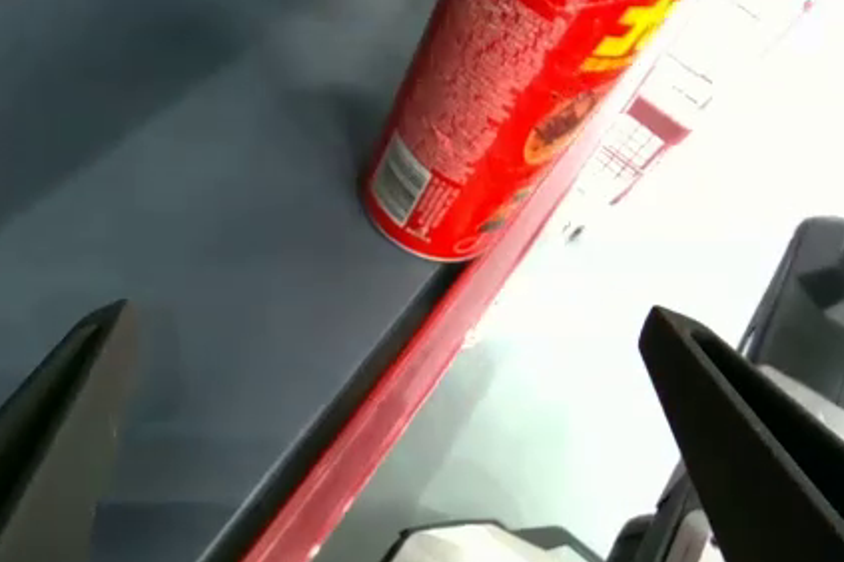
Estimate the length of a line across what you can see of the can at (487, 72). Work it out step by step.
Real size: about 6.3 cm
Opposite edges: (428, 27), (572, 138)
Size in the image = sqrt((572 - 428)^2 + (138 - 27)^2) = 182 px
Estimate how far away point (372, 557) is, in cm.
111.8
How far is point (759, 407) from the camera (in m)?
0.101
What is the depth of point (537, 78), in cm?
20.3
